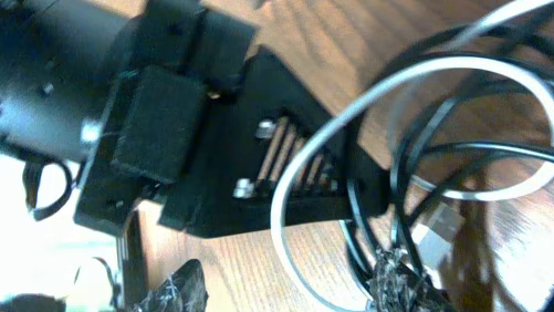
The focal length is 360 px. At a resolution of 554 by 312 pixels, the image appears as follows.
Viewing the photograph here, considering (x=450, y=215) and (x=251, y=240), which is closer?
(x=450, y=215)

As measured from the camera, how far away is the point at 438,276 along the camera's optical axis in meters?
0.150

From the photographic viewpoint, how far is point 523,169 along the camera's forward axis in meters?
0.131

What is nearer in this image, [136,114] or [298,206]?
[136,114]

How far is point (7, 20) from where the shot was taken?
0.342ft

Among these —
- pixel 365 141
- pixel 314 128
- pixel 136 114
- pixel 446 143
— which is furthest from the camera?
pixel 365 141

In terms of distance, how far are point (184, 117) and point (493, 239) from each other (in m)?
0.122

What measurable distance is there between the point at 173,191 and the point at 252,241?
180 millimetres

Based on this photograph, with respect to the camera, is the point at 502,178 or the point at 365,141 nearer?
the point at 502,178

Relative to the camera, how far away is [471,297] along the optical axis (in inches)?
5.41

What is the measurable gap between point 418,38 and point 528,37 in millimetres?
54

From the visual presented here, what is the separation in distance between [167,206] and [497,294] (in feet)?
0.401

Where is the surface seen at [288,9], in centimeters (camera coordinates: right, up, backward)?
(0.9, 12.1, -29.7)

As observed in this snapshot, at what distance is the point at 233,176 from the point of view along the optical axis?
0.116 meters

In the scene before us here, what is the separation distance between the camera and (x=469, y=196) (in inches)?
5.60

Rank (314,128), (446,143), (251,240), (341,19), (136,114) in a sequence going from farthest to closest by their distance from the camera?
(251,240)
(341,19)
(446,143)
(314,128)
(136,114)

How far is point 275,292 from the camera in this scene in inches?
9.58

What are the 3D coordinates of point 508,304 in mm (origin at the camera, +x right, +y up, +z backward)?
(83, -54, -127)

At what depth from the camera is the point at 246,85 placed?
0.111 metres

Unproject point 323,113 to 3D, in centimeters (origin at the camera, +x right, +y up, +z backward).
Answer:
(1.6, 1.5, -12.6)

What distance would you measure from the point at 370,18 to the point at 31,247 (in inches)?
41.44

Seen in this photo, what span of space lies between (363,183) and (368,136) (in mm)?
64

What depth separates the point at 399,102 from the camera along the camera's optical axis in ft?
0.604
